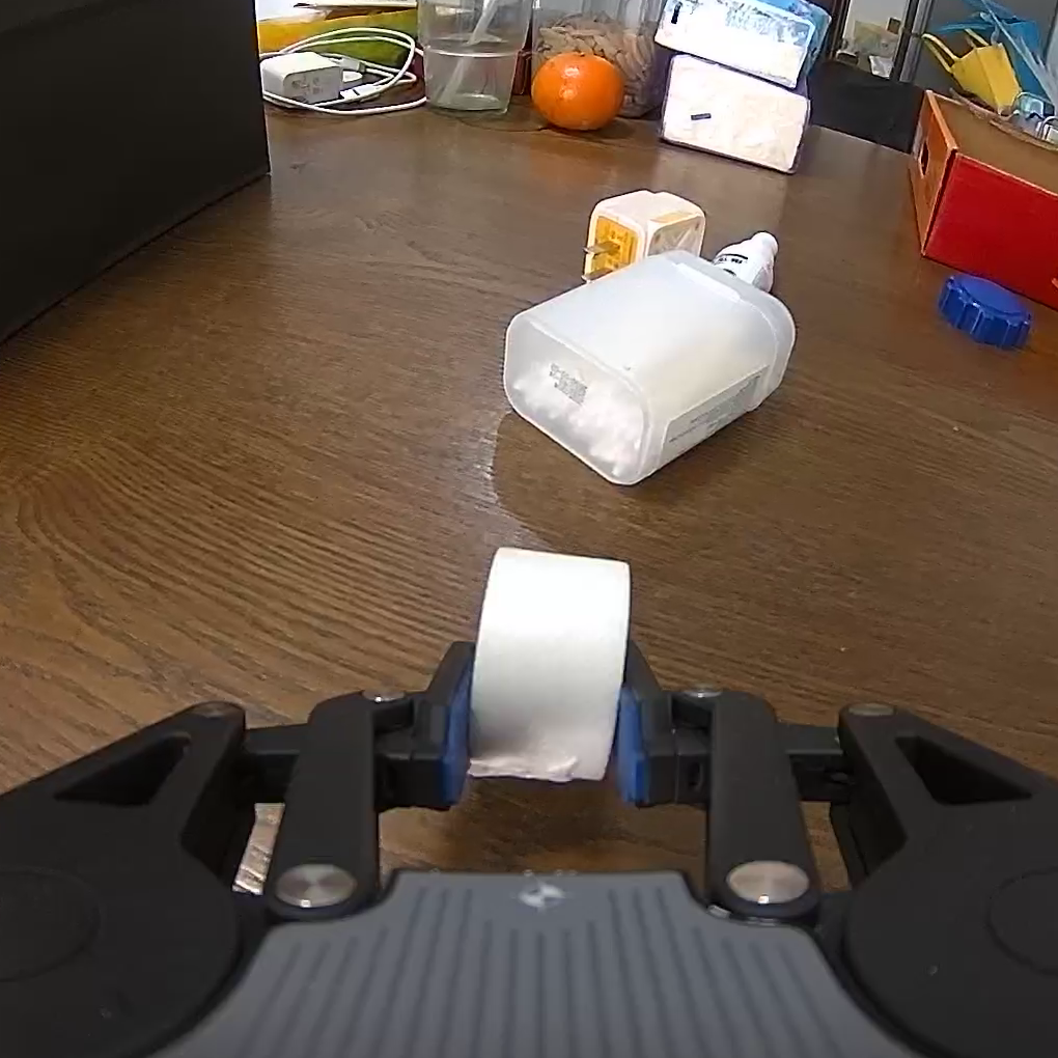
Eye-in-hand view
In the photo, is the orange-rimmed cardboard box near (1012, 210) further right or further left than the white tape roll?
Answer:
Right
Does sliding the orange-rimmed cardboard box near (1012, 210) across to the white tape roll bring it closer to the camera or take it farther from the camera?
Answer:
Closer
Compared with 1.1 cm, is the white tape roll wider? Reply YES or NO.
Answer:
YES
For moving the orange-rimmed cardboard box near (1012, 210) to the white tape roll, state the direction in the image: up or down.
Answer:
Down
